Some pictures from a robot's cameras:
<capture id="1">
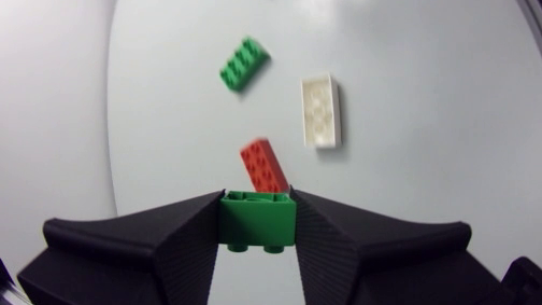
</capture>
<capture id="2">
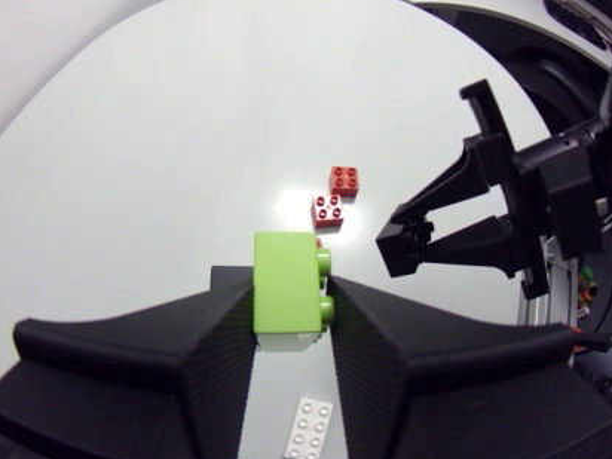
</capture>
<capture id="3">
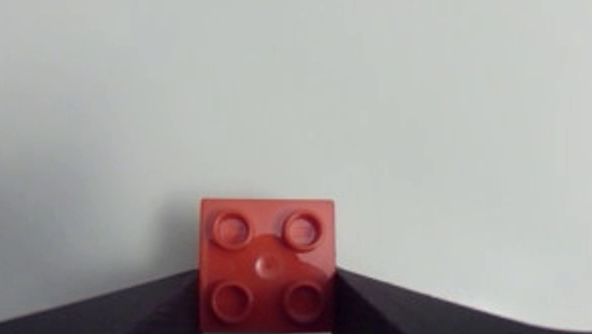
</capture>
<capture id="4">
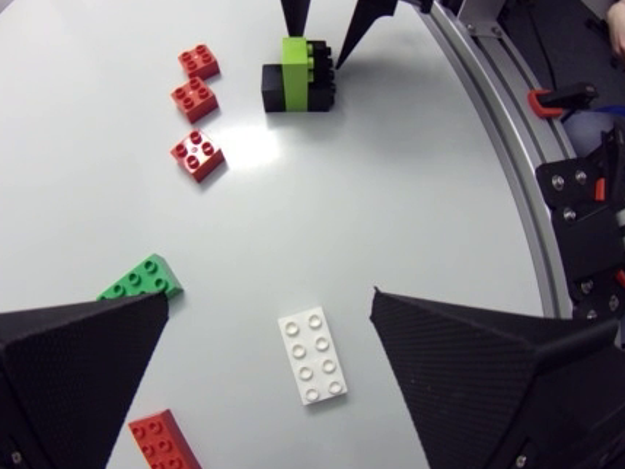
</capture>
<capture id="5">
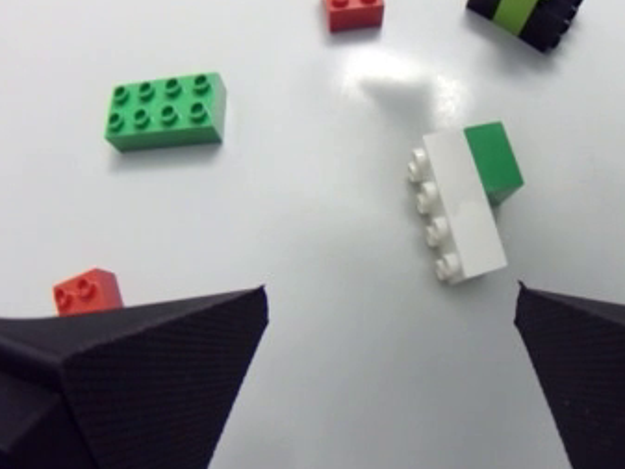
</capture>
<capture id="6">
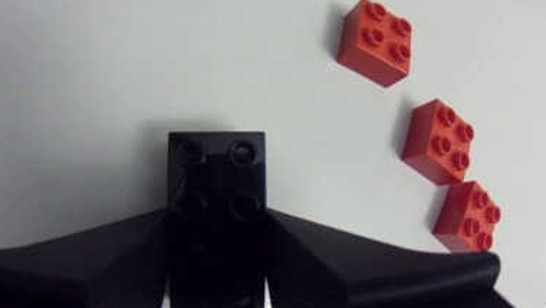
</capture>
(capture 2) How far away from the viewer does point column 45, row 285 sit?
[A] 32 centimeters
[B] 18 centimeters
A
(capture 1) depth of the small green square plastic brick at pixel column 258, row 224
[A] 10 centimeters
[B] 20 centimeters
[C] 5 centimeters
A
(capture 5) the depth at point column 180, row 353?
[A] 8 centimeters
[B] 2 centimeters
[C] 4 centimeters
A
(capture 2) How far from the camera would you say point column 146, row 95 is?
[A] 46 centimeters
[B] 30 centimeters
A
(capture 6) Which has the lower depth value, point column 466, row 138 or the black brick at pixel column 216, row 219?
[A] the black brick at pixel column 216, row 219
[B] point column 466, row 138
A
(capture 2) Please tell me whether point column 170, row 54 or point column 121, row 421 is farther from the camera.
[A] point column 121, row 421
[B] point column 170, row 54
B
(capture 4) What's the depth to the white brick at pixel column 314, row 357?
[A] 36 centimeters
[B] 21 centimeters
B
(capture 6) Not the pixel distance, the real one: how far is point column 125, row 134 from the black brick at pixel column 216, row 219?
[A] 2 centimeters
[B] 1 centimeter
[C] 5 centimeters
C
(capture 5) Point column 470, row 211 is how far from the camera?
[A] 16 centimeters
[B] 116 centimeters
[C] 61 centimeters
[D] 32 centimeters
A
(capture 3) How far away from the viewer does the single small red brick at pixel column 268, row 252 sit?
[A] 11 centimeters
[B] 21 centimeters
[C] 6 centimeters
A
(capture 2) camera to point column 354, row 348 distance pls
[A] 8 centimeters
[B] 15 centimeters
A
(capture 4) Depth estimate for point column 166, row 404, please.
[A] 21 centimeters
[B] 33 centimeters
A
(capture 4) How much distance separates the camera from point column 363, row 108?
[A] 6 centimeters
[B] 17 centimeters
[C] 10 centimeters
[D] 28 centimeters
D
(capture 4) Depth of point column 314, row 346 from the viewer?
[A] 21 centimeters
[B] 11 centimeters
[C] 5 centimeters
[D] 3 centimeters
A
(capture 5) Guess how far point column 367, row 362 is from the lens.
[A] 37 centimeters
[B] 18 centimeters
B
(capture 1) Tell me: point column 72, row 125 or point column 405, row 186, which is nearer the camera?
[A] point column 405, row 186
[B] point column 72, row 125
A
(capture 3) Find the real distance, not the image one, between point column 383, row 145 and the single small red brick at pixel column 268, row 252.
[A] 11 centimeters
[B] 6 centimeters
B
